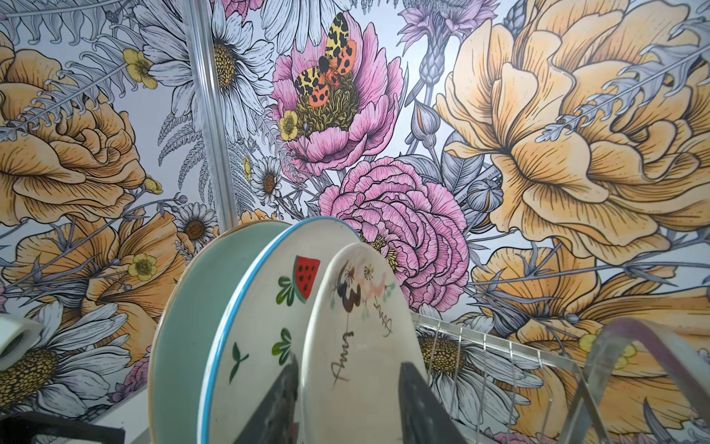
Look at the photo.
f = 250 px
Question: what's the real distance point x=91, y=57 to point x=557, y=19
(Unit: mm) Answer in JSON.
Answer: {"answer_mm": 772}

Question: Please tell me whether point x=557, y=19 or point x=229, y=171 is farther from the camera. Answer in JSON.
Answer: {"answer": "point x=229, y=171"}

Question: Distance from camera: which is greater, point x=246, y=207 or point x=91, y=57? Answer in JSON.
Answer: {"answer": "point x=246, y=207"}

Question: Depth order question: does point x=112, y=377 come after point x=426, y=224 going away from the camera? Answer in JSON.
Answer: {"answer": true}

